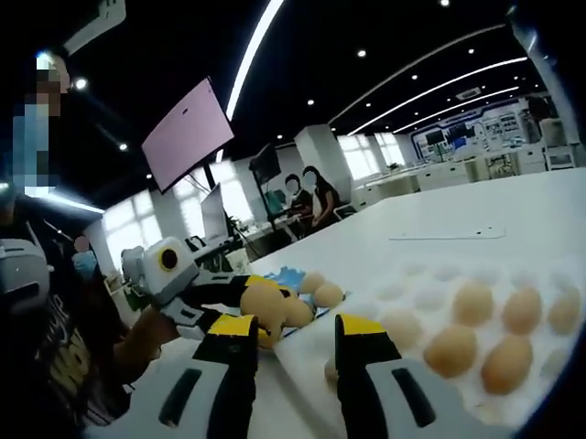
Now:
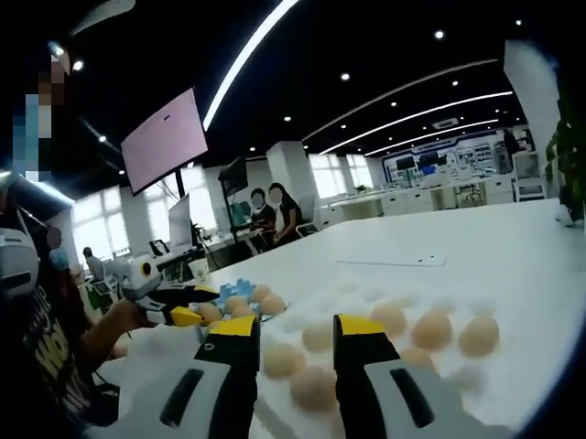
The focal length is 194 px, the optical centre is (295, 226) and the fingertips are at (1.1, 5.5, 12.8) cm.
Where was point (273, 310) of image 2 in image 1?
[329, 301]
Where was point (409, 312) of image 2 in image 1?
[489, 290]
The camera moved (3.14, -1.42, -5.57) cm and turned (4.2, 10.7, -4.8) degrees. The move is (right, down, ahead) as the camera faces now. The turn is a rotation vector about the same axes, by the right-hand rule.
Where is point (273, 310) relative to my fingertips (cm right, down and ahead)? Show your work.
Match in image 1: (329, 301)
Lens distortion: too large to triangulate
Depth ≈ 26.8 cm
Right of the camera ≈ -3.3 cm
Down from the camera ≈ 12.5 cm
Offset = (right, down, depth) − fingertips = (-3.3, 12.5, 26.8) − (1.1, 5.5, 12.8) = (-4.4, 7.0, 14.0) cm
Between the fingers? no
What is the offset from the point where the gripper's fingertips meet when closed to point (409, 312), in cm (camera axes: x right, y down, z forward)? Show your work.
Match in image 1: (489, 290)
Lens distortion: too large to triangulate
Depth ≈ 18.0 cm
Right of the camera ≈ 13.2 cm
Down from the camera ≈ 9.9 cm
Offset = (right, down, depth) − fingertips = (13.2, 9.9, 18.0) − (1.1, 5.5, 12.8) = (12.1, 4.4, 5.2) cm
Between the fingers? no
